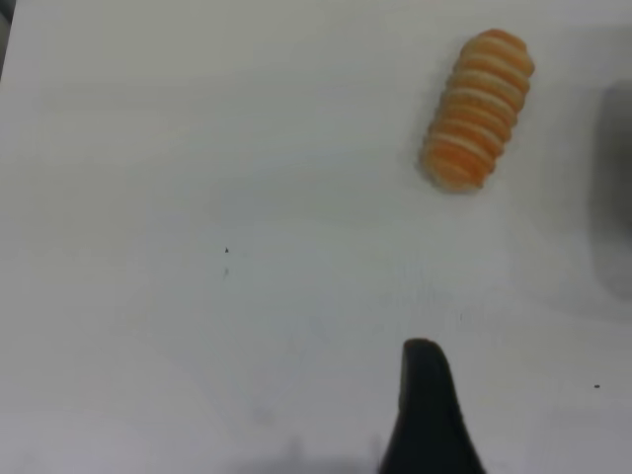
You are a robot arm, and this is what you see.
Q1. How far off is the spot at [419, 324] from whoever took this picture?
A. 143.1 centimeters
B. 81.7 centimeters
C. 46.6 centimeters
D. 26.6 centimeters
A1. C

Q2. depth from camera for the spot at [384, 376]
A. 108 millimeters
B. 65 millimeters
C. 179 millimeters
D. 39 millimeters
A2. A

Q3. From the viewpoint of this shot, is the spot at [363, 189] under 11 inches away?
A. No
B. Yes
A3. A

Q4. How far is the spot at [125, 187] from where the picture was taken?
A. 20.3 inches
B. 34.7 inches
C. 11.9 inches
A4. A

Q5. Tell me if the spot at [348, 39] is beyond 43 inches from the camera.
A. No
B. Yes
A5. A

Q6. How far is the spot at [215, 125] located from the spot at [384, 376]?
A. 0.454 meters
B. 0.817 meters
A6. A

